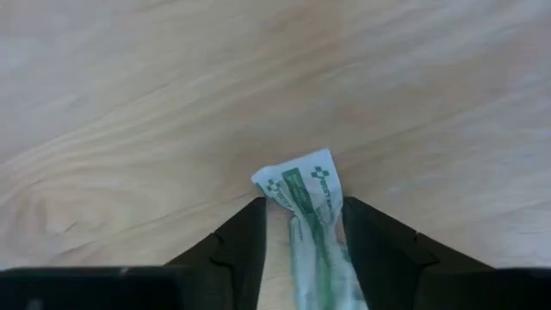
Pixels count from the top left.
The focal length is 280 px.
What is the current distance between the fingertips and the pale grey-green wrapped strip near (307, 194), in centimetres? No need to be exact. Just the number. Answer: 1
